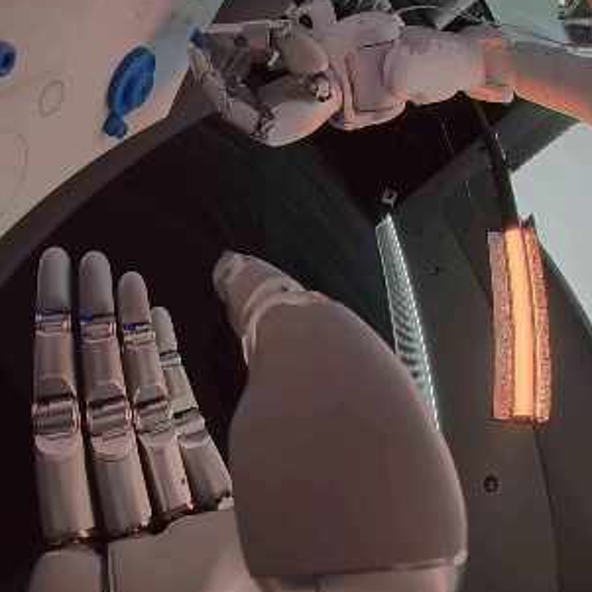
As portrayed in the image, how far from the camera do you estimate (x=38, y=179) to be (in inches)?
6.00

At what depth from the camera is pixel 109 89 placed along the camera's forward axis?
18.3 cm

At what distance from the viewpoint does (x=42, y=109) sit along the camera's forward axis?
118 mm

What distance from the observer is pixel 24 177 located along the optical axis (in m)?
0.134

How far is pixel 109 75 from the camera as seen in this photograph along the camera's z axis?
0.562 feet

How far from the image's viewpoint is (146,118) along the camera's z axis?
0.301 m

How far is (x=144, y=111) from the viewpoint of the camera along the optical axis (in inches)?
11.08

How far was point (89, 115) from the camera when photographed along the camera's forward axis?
178mm

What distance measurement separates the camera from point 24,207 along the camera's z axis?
5.91 inches
